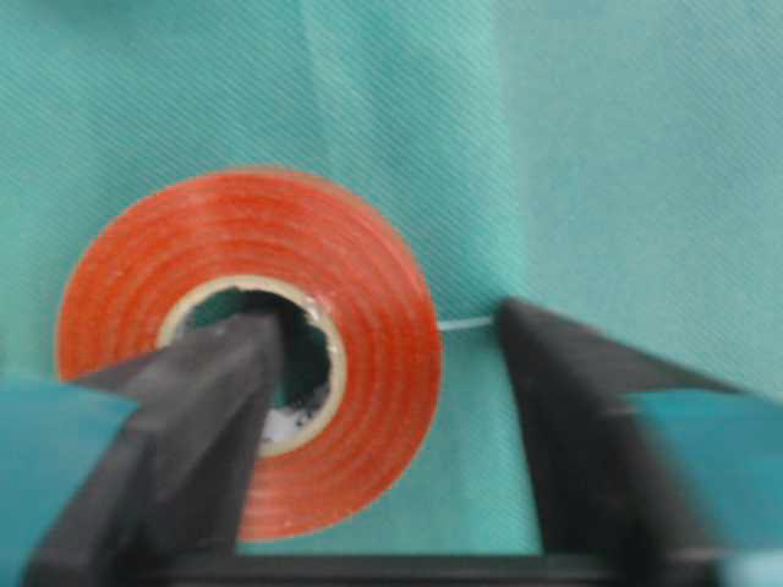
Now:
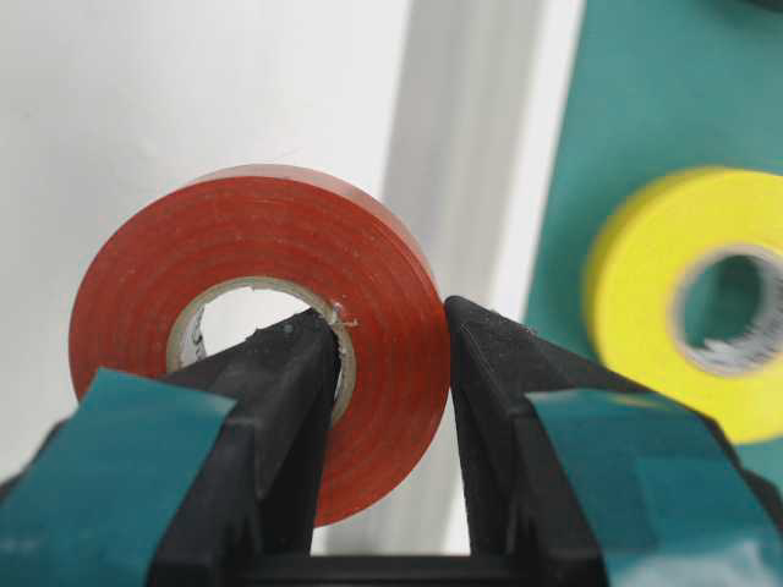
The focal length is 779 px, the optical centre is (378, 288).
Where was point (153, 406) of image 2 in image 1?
on the gripper
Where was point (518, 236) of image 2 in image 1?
out of view
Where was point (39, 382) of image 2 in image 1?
out of view
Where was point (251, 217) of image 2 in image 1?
moved
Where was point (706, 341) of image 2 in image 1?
out of view
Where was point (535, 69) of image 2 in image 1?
out of view
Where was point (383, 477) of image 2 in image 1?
moved
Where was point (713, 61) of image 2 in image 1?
out of view
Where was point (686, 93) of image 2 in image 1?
out of view
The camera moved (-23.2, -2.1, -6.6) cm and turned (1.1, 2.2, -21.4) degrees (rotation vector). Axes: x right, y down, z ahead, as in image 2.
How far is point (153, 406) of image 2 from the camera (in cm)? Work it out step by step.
Same point in image 1: it moves with the camera, so can't triangulate
Depth ≈ 8.3 cm
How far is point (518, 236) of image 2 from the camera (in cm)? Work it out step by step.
Same point in image 1: out of view, so can't triangulate
Depth ≈ 19.8 cm
